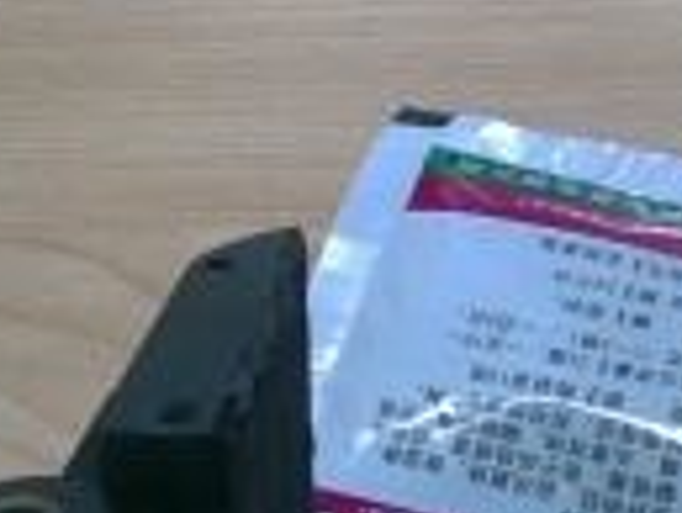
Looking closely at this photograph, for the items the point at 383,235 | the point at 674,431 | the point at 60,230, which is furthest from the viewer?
the point at 60,230

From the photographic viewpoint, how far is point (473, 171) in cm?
17.6

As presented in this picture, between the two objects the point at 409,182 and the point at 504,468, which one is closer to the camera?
the point at 504,468

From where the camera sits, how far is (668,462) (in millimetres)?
140

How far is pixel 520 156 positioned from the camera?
0.579ft

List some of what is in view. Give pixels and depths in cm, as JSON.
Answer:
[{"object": "flat silver sachet", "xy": [552, 425], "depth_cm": 14.7}]

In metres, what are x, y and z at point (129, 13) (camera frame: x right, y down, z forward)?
(-0.041, -0.048, 0.232)

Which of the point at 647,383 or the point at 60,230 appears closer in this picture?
the point at 647,383

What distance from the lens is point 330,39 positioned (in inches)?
8.30

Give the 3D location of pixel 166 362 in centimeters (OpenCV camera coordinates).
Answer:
(-1.2, 0.7, 8.0)

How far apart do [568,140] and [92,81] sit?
0.095 metres

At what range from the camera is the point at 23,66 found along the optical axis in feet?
0.758

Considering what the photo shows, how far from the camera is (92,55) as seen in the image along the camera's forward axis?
0.226 meters

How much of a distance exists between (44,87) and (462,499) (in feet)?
0.409

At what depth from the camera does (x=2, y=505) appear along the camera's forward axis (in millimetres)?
70

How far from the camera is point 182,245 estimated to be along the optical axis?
0.190m

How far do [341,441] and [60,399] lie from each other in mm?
49

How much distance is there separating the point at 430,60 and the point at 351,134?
0.020m
